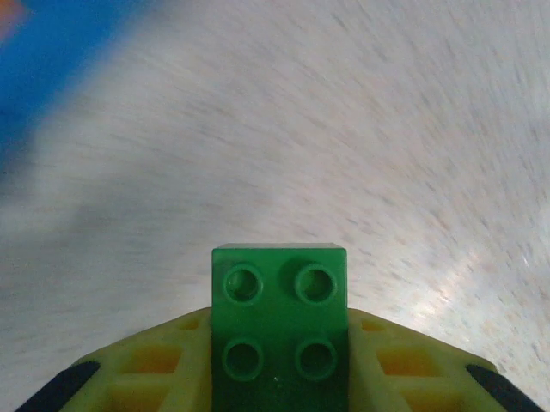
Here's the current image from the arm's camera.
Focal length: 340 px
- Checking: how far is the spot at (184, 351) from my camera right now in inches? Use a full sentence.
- The spot at (184, 351) sits 2.7 inches from the camera.
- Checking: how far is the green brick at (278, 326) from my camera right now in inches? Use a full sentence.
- The green brick at (278, 326) sits 3.1 inches from the camera.
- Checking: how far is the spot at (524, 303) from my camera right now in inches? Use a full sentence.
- The spot at (524, 303) sits 7.5 inches from the camera.
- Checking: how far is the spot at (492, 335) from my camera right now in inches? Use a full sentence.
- The spot at (492, 335) sits 7.5 inches from the camera.
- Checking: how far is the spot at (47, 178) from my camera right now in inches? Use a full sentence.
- The spot at (47, 178) sits 7.3 inches from the camera.
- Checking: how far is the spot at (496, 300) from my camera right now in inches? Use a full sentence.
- The spot at (496, 300) sits 7.5 inches from the camera.
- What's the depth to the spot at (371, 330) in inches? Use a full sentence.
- The spot at (371, 330) sits 3.0 inches from the camera.
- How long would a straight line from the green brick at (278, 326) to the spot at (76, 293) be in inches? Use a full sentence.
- The Euclidean distance from the green brick at (278, 326) to the spot at (76, 293) measures 6.1 inches.
